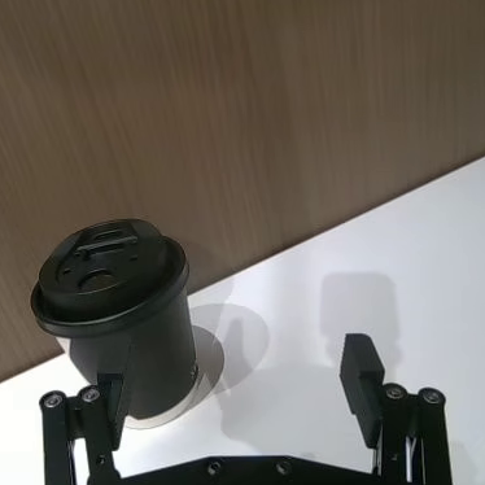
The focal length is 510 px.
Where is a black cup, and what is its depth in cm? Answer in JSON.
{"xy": [109, 292], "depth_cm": 25.6}
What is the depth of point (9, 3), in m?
0.29
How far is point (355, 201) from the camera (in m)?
0.47
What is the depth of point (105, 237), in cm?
29.9
